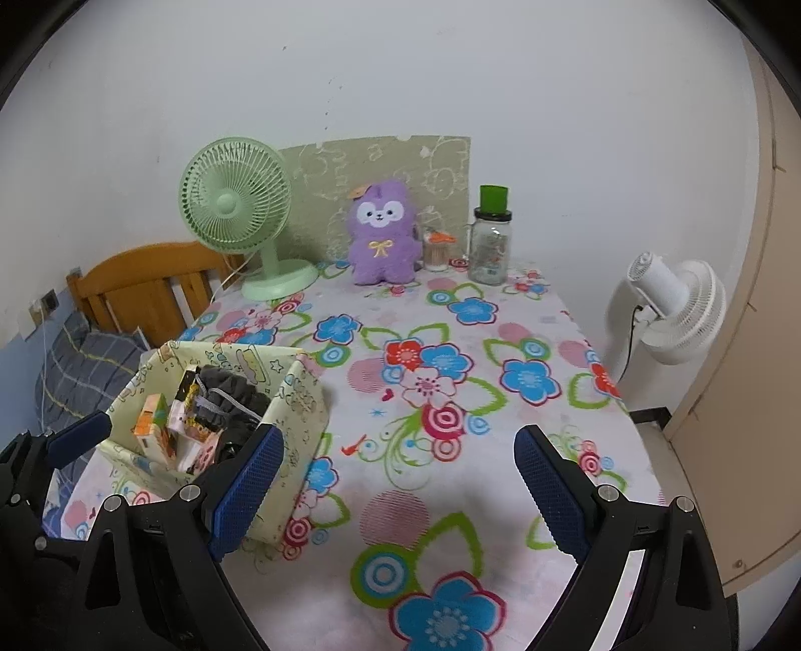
> Tell me how wide the purple plush toy is. Use centimeters. Digits only.
12.4
> Distance between the purple plush toy @ (385,249) and the green lid @ (493,195) please
Use centimeters. Digits only.
22.2
> What's the z-distance of the purple plush toy from the camera? Use centimeters. Digits only.
55.2
